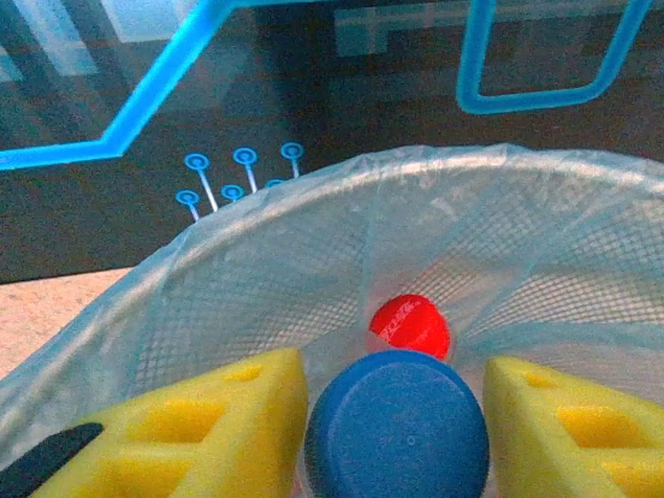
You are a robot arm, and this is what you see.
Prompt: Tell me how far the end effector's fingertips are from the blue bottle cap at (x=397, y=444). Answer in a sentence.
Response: The blue bottle cap at (x=397, y=444) sits 1.8 cm from the gripper's fingertips.

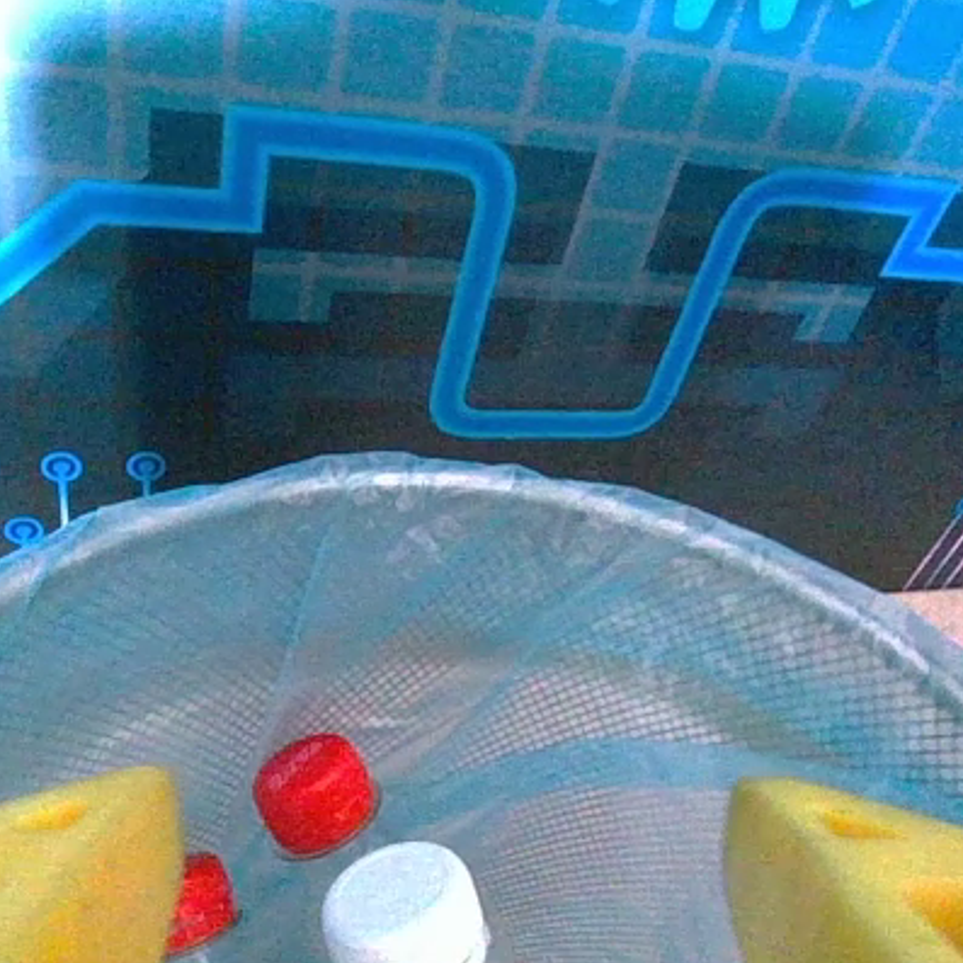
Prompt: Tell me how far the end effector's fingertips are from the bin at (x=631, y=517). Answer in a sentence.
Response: The bin at (x=631, y=517) sits 14.5 cm from the gripper's fingertips.

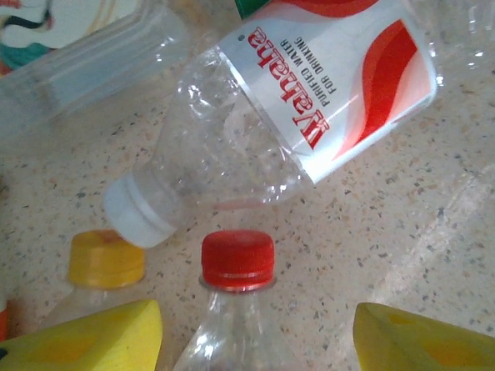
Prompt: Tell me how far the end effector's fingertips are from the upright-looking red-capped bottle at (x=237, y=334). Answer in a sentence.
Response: The upright-looking red-capped bottle at (x=237, y=334) sits 8.8 cm from the gripper's fingertips.

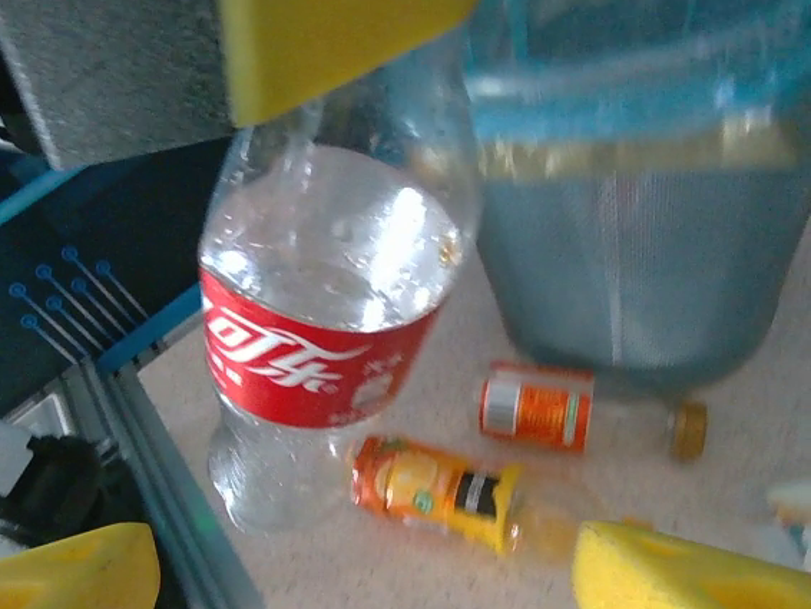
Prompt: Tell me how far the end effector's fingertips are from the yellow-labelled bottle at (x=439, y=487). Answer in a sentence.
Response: The yellow-labelled bottle at (x=439, y=487) sits 30.2 cm from the gripper's fingertips.

